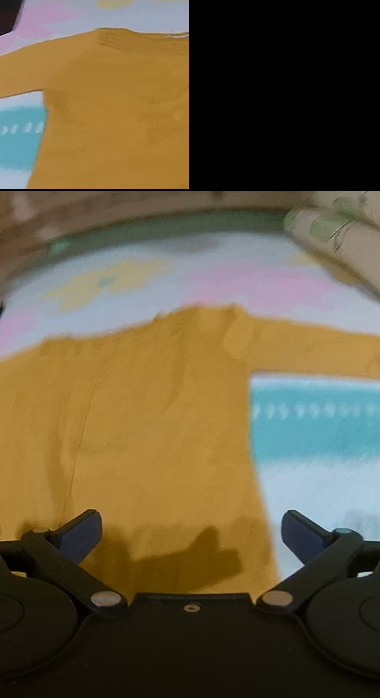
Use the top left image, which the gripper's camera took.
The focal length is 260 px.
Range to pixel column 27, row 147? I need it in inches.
Approximately 11.3 inches.

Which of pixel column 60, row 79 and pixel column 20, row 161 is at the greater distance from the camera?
Pixel column 60, row 79.

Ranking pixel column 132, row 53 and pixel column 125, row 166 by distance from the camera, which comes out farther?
Pixel column 132, row 53.

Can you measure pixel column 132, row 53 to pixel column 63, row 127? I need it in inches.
Approximately 6.4 inches.

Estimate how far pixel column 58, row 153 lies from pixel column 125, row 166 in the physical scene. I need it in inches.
Approximately 2.9 inches.

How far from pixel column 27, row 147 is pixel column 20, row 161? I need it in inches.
Approximately 0.8 inches.

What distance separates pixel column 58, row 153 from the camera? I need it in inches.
Approximately 10.6 inches.

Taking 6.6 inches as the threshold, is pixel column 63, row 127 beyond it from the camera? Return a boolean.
True

